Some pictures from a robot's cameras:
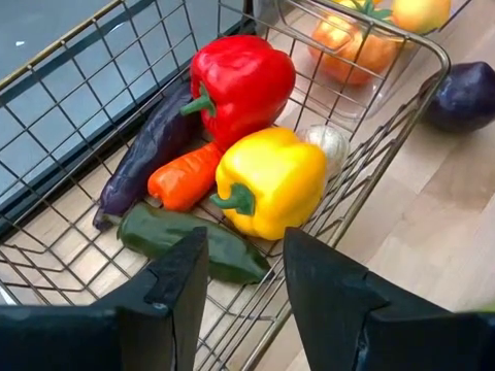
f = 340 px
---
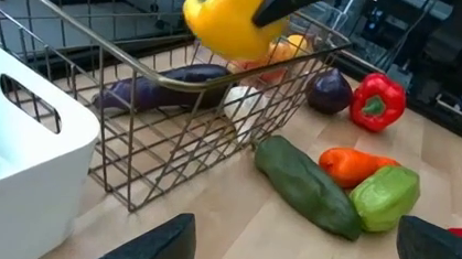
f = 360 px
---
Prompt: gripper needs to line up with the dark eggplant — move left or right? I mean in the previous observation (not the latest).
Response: left

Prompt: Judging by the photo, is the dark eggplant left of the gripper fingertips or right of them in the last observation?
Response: right

